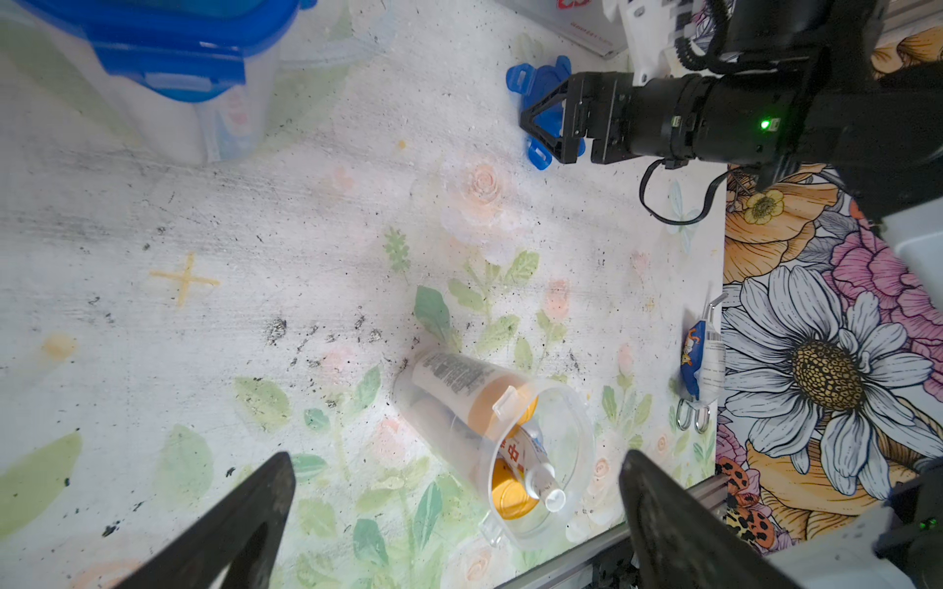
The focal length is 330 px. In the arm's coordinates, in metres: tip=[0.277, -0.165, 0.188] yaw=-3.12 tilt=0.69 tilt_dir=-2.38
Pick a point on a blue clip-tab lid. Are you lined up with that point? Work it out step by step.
Blue clip-tab lid: at (181, 45)
Where the gripper would land, going straight down: (336, 351)
Error right in the picture ≈ -0.067 m
Error up in the picture ≈ 0.113 m
Picture right, in the arm's axes = (cos(yaw), sin(yaw)) = (cos(-3.12), sin(-3.12)) = (-1.000, -0.022)
Picture up, in the arm's axes = (-sin(yaw), cos(yaw)) = (0.022, -1.000)
Move = error right * picture right + error up * picture up = -0.067 * (-1.000, -0.022) + 0.113 * (0.022, -1.000) = (0.069, -0.112) m
Target = tip + move = (0.277, -0.165) + (0.069, -0.112) = (0.346, -0.277) m
Distance to move = sqrt(0.069^2 + (-0.112)^2) = 0.132 m
Lined up (within 0.02 m)? 0.132 >= 0.02, so no
